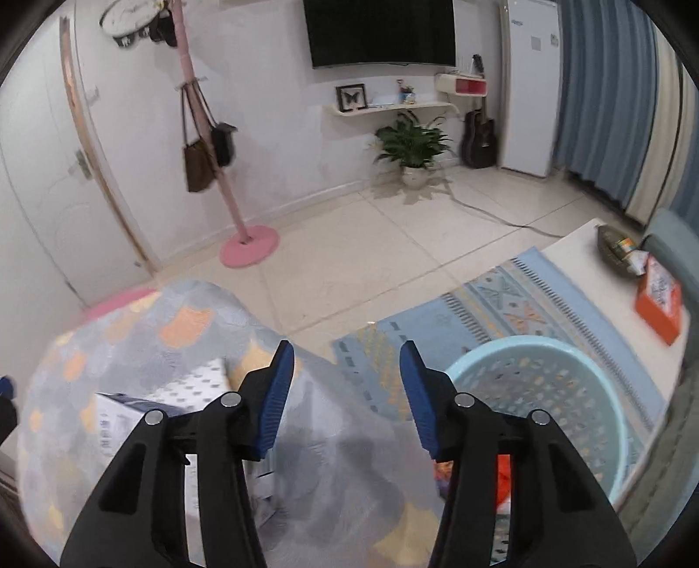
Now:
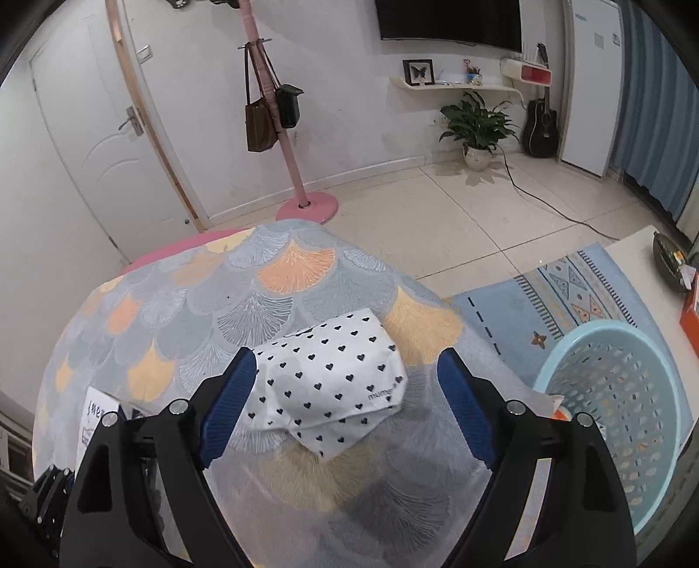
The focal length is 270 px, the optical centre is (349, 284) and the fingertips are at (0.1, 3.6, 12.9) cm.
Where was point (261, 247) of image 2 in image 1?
[165, 308]
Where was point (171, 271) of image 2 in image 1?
[105, 329]
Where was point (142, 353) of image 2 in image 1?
[90, 397]
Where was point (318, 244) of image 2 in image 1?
[201, 305]
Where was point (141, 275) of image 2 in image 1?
[85, 332]
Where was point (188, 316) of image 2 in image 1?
[117, 366]
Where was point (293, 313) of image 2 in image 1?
[182, 364]
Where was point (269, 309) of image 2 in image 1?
[167, 361]
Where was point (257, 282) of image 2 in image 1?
[160, 338]
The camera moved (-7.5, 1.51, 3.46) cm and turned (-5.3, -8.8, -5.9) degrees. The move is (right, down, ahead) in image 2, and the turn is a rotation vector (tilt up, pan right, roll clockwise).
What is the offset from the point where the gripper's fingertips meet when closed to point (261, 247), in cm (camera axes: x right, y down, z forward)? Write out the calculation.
Same point in image 1: (165, 308)
Lens distortion: too large to triangulate
Estimated depth ≈ 21.1 cm
Right of the camera ≈ -7.2 cm
Down from the camera ≈ -3.0 cm
From the fingertips = (right, down, depth) − fingertips = (-7.2, -3.0, 21.1) − (0.1, 3.6, 12.9) = (-7.3, -6.6, 8.2) cm
If I closed now, would that point be between the fingertips? no
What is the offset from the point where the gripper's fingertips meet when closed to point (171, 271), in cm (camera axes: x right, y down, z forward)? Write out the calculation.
Same point in image 1: (105, 329)
Lens distortion: too large to triangulate
Estimated depth ≈ 22.1 cm
Right of the camera ≈ -17.4 cm
Down from the camera ≈ -1.2 cm
From the fingertips = (right, down, depth) − fingertips = (-17.4, -1.2, 22.1) − (0.1, 3.6, 12.9) = (-17.5, -4.8, 9.2) cm
If I closed now, would that point be between the fingertips? no
